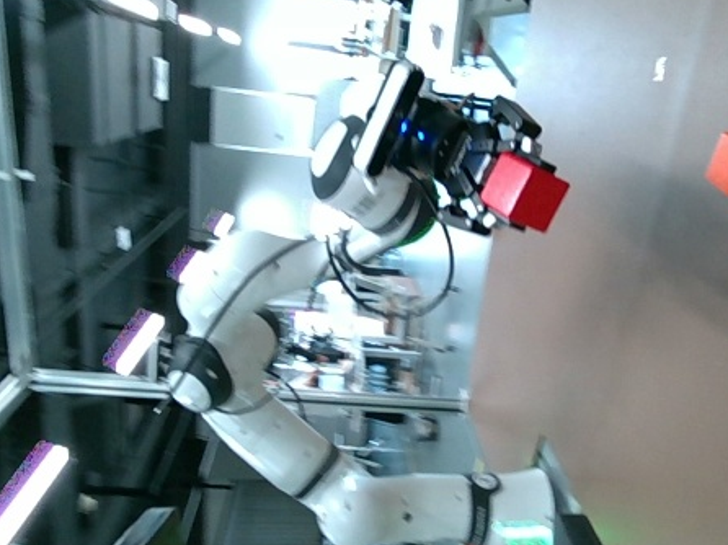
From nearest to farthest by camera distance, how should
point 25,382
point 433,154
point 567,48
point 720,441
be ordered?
point 433,154, point 720,441, point 567,48, point 25,382

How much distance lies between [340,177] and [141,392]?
130.9 cm

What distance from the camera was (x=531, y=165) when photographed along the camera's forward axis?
447 millimetres

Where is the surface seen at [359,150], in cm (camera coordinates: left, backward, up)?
(0.3, -57.3, 10.9)

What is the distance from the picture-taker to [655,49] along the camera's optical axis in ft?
2.789

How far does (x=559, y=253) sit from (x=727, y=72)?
50.2 centimetres

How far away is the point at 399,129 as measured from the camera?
1.856 ft

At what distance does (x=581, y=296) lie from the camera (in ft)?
3.352

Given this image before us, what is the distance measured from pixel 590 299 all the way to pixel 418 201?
0.491 meters

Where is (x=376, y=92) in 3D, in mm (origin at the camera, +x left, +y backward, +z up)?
(-12, -584, 164)

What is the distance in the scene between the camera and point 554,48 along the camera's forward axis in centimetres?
127.5

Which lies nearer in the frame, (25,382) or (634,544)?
(634,544)

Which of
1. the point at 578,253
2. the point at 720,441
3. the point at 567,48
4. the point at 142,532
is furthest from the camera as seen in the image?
the point at 567,48

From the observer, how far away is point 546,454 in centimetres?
111.1

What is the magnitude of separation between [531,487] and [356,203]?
0.693 m

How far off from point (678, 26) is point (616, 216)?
0.882ft

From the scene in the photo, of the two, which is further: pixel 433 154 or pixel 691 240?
pixel 691 240

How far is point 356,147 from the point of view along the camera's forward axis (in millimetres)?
596

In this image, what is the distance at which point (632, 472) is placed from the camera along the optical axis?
0.797m

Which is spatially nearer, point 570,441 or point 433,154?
point 433,154

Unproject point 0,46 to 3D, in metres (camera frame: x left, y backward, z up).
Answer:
(0.798, -1.474, 0.498)

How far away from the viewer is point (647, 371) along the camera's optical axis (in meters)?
0.786

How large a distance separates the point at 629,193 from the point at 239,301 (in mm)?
569
